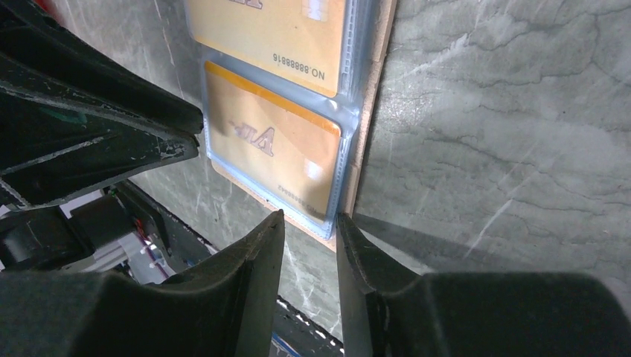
**Question:** Distance to the spot at pixel <308, 263> exceeds distance to the spot at pixel <571, 31> by how much? In centimetres, please.
**Answer:** 12.7

**Question:** For this image, determine the depth of the spot at pixel <238, 34>. In centimetres, please.
**Answer:** 12.7

**Question:** How far into the scene is the spot at pixel <495, 194>, counting from the camera? In centimetres, please.
**Answer:** 10.1

**Question:** Is the distance from the camera to the spot at pixel <307, 18> smaller than the distance from the camera to the spot at pixel <216, 76>? True or false?
**Answer:** True.

